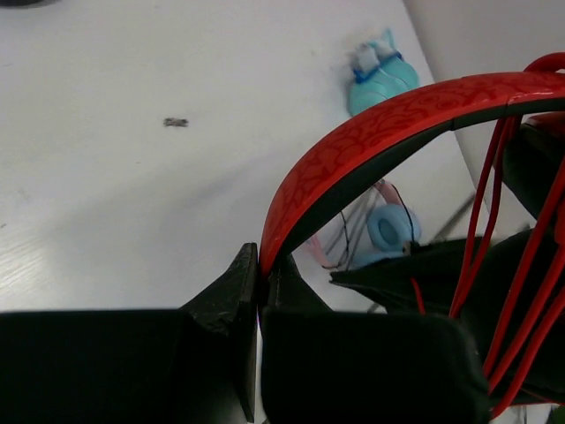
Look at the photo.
Input: If you swept your gaze across the photo from one side edge to the other, which edge, left or right, should you start from to reach the earcup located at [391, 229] as late as possible? Return JSON.
Output: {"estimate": "left"}
Input: Suppose you list the objects from nearest to farthest relative to the camera. Is the earcup listed later than the headphones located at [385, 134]? Return JSON.
Output: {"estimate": "yes"}
Input: To keep the earcup in view, which half of the photo should you cover, the right or left? Return JSON.
Output: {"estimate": "left"}
